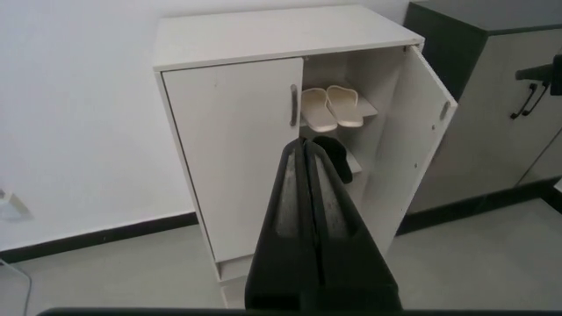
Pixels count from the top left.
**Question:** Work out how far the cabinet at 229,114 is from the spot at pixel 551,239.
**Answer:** Roughly 50.4 in in a straight line.

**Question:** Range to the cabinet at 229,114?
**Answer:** The cabinet at 229,114 sits about 19.9 in away.

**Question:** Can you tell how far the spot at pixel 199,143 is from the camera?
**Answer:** 20.8 in, roughly.

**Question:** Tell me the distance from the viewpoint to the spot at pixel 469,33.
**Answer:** I'd say 24.3 in.

